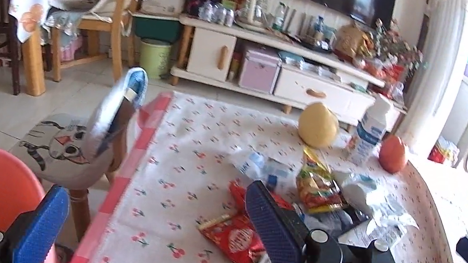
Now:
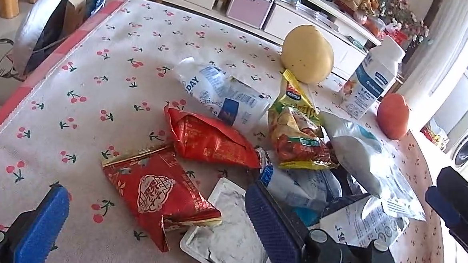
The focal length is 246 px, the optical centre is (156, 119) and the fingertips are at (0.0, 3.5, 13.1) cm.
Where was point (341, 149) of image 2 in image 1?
[347, 194]
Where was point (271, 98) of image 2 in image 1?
[296, 168]
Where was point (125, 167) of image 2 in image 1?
[217, 227]
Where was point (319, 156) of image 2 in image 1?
[333, 201]
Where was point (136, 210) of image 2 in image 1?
[229, 251]
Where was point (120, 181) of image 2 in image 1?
[216, 236]
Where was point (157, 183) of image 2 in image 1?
[242, 233]
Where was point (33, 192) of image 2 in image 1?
[157, 251]
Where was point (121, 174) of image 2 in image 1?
[216, 231]
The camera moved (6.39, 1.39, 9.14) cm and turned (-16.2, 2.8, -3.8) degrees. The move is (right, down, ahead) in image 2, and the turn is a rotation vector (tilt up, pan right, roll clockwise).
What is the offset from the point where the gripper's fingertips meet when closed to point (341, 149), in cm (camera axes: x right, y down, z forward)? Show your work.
Match in image 1: (347, 194)
Lens distortion: too large to triangulate
Depth by eye: about 16.1 cm
Right of the camera: about 15.5 cm
Down from the camera: about 2.5 cm
From the fingertips = (right, down, depth) - fingertips = (15.5, 2.5, 16.1) - (0.0, 3.5, 13.1) = (15.5, -1.0, 3.0) cm
Would the fingertips close on that exact spot? no
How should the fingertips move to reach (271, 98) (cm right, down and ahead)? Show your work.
Match in image 1: (296, 168)
Lens distortion: too large to triangulate
Depth by eye: about 26.0 cm
Right of the camera: about 13.2 cm
Down from the camera: about -2.4 cm
From the fingertips = (right, down, depth) - fingertips = (13.2, -2.4, 26.0) - (0.0, 3.5, 13.1) = (13.2, -5.9, 12.9) cm
Would the fingertips close on that exact spot? no
